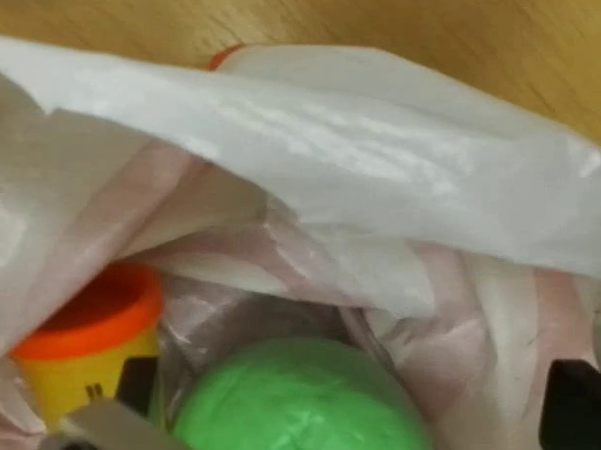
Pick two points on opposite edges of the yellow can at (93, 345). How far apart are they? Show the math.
Actual span ~ 4.7 cm
Edges: (34, 398), (161, 287)
Span in the image = sqrt((161 - 34)**2 + (398 - 287)**2) = 169 px
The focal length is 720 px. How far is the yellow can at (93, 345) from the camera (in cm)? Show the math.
Distance = focal length * actual span / span in the image = 720 * 4.7 / 169 = 20.0 cm
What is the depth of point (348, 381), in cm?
19.4
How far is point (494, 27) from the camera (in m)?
0.240
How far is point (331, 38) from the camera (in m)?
0.232
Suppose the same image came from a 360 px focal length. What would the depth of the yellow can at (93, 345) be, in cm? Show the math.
Distance = focal length * actual span / span in the image = 360 * 4.7 / 169 = 10.0 cm
